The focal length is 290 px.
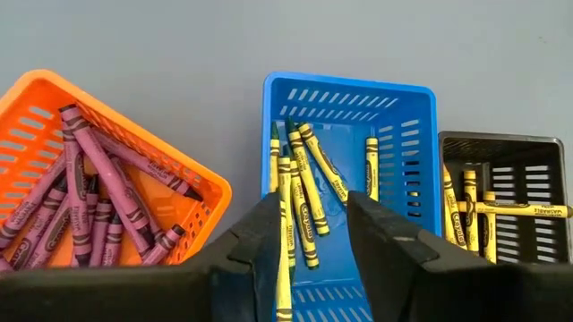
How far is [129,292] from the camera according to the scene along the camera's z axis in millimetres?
35

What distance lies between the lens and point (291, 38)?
23.1 centimetres

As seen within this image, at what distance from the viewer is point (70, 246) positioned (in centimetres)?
18.0

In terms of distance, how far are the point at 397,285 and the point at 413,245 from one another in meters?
0.011

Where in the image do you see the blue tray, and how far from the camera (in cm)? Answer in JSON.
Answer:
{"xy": [412, 152], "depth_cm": 20.1}

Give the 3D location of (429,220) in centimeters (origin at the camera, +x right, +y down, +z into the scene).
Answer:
(9.2, 3.9, 18.4)

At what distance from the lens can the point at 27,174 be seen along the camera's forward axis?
165mm

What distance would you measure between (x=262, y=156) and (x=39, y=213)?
139 mm

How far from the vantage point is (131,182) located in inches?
7.41

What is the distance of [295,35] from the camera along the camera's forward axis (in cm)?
23.2

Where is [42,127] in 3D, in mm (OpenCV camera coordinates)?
(-130, -17, 155)

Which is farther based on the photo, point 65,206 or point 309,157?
point 309,157

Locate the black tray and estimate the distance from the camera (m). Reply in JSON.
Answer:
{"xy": [515, 145], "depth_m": 0.218}

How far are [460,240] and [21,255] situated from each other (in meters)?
0.306

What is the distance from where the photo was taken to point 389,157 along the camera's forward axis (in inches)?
8.68

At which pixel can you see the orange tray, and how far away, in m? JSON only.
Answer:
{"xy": [36, 103], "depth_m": 0.144}

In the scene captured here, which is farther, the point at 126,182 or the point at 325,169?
the point at 325,169

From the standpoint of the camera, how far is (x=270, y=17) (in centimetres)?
22.8

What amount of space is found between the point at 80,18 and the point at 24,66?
0.154ft

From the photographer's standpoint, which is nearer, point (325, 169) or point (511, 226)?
point (325, 169)
